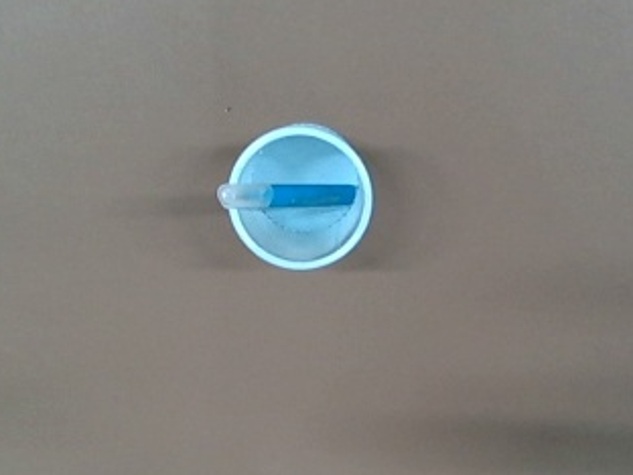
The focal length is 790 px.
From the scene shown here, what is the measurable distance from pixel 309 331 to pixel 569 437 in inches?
9.05

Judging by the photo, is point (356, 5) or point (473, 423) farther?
point (473, 423)

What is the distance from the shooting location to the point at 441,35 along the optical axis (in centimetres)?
56.5

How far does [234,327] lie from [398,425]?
0.15 m

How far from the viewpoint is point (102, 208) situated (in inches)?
23.50

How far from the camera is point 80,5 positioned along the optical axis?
568 mm

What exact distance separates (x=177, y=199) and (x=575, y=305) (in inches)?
12.38

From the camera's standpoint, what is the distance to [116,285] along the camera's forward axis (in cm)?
60.9

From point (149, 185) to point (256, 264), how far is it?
99mm

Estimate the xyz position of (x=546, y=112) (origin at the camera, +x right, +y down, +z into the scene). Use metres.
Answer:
(0.167, -0.089, 0.573)

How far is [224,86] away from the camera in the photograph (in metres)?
0.58

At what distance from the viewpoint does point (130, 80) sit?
22.73 inches

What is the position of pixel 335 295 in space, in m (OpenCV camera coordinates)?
(0.015, 0.045, 0.605)

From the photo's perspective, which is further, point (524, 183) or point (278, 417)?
point (278, 417)

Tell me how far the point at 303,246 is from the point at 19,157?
0.742 ft

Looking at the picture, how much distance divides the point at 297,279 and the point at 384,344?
86 mm

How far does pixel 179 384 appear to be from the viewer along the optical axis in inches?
24.58

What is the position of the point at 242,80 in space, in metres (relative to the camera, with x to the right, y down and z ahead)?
(-0.053, -0.111, 0.575)

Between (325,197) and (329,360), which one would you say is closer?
(325,197)

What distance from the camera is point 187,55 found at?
1.878 ft

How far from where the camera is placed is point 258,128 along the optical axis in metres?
0.58
